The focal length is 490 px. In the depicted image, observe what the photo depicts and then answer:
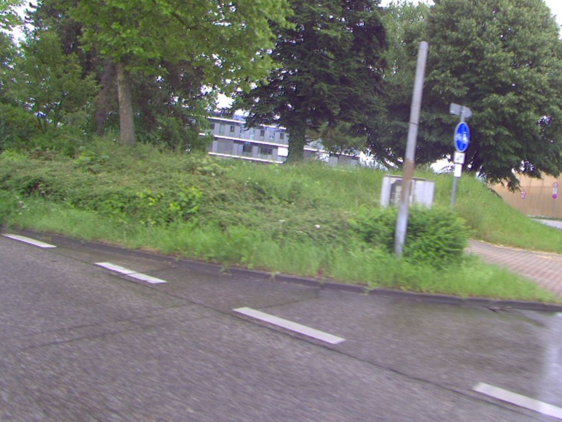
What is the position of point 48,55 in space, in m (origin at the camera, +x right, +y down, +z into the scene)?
(-6.89, -4.51, 15.90)

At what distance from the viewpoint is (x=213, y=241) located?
27.9ft

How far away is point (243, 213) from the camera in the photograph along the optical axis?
9.65m

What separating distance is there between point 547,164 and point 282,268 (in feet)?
80.9

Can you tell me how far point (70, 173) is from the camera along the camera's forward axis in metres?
11.4

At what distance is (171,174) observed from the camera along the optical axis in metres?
10.7

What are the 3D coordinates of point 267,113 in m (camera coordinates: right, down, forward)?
(-0.63, -4.65, 24.64)

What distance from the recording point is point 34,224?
33.4 feet

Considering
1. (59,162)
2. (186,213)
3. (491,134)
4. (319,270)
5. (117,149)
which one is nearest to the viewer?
(319,270)

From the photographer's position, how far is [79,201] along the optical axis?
1078 cm

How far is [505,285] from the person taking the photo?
326 inches

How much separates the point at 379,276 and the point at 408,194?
4.95 ft

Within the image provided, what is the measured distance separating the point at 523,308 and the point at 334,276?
324cm

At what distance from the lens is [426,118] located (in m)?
25.4

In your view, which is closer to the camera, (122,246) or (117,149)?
(122,246)

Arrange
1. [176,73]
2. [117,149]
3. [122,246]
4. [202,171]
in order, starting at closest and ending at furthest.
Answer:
[122,246], [202,171], [117,149], [176,73]

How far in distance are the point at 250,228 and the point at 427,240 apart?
3.11 m

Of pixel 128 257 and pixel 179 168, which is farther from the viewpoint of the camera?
pixel 179 168

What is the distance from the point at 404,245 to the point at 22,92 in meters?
12.3

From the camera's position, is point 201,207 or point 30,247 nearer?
point 30,247

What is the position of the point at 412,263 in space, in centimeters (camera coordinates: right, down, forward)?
(231, 90, 844)

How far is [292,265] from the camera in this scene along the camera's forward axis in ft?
27.0

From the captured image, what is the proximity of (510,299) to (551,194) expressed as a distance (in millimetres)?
57894
